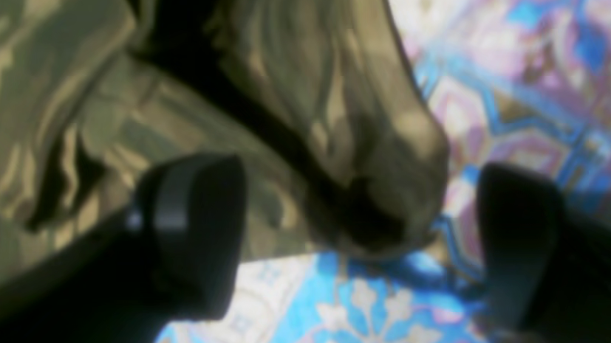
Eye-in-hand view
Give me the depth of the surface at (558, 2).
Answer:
Around 173 millimetres
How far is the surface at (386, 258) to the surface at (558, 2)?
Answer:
Around 138 millimetres
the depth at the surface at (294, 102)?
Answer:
Around 168 millimetres
